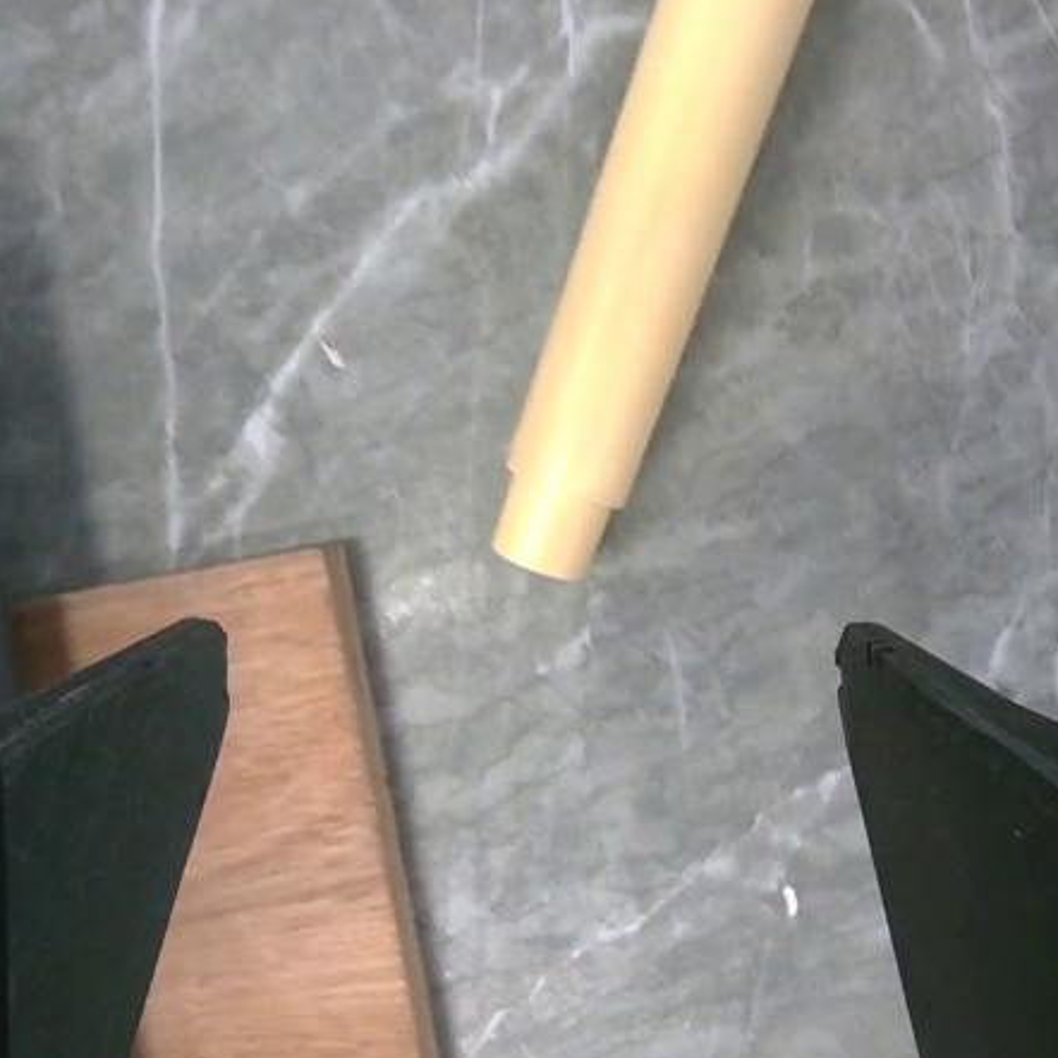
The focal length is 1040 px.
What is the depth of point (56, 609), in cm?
28.4
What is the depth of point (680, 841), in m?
0.269
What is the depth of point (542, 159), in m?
0.270
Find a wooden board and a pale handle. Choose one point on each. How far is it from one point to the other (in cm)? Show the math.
Wooden board: pixel (290, 994), depth ≈ 27.6 cm
Pale handle: pixel (664, 264), depth ≈ 23.6 cm
Gap across the image ≈ 20.8 cm
Depth gap = 27.6 - 23.6 = 4.0 cm
Total distance = √(gap across the image² + depth gap²) = √(20.8² + 4.0²) = 21.2 cm
